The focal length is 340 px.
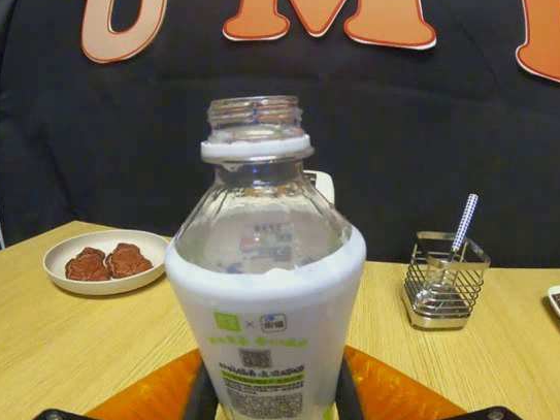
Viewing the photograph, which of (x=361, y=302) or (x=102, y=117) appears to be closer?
(x=361, y=302)

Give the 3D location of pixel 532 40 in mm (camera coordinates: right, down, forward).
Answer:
(419, -322, 369)

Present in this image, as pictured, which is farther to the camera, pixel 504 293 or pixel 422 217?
pixel 422 217

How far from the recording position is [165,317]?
337 mm

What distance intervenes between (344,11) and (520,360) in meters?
0.579

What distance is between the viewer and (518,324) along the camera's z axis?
0.311 m

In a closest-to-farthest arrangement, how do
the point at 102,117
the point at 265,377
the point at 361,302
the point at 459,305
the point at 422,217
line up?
the point at 265,377 → the point at 459,305 → the point at 361,302 → the point at 422,217 → the point at 102,117

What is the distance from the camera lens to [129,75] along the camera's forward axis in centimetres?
56.3

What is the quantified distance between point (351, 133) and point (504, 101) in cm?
26.2

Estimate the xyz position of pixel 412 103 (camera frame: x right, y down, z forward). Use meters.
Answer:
(0.198, -0.182, 0.457)

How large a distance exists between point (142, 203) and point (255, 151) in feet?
2.013

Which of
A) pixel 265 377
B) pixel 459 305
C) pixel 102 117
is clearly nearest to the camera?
pixel 265 377

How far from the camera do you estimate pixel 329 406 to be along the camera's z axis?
111 millimetres

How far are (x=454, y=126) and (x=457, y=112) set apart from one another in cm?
2.5

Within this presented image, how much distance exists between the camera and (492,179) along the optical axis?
45.8cm

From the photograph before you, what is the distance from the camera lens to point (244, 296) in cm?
7.5

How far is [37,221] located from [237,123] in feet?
3.009

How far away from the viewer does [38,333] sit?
271 millimetres

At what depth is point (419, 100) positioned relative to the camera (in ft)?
1.485

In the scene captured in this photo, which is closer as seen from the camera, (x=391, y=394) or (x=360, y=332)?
(x=391, y=394)

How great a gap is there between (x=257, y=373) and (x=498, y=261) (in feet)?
1.846

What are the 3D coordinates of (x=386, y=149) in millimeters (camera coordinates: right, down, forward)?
(161, -105, 486)

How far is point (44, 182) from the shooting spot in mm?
698
